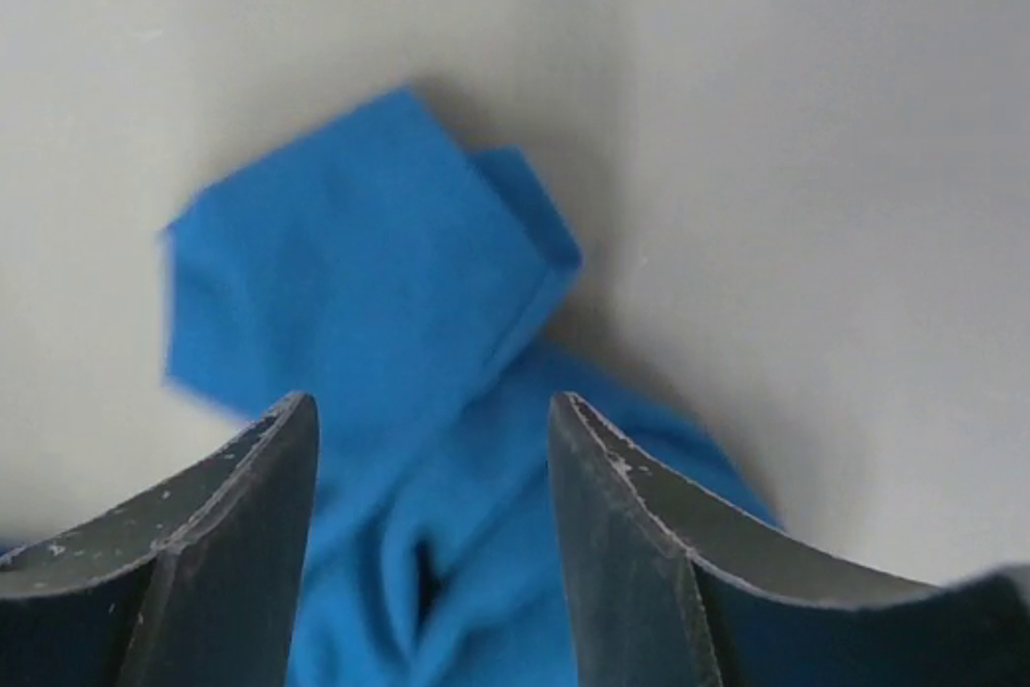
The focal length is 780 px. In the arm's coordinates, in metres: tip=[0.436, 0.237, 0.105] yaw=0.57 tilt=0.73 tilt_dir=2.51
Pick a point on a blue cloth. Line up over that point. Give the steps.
Blue cloth: pixel (378, 269)
Where the gripper would land: (505, 333)
Offset right in the picture ≈ -0.035 m
Offset up in the picture ≈ 0.015 m
Picture right, in the arm's axes = (cos(yaw), sin(yaw)) = (cos(0.57), sin(0.57)) = (0.842, 0.540)
Picture up, in the arm's axes = (-sin(yaw), cos(yaw)) = (-0.540, 0.842)
Move = offset right × picture right + offset up × picture up = -0.035 × (0.842, 0.540) + 0.015 × (-0.540, 0.842) = (-0.038, -0.006) m
Goal = tip + move = (0.436, 0.237) + (-0.038, -0.006) = (0.398, 0.231) m
Distance to move = √((-0.038)² + (-0.006)²) = 0.038 m
Lined up before the move (within 0.02 m)? 0.038 ≥ 0.02, so no
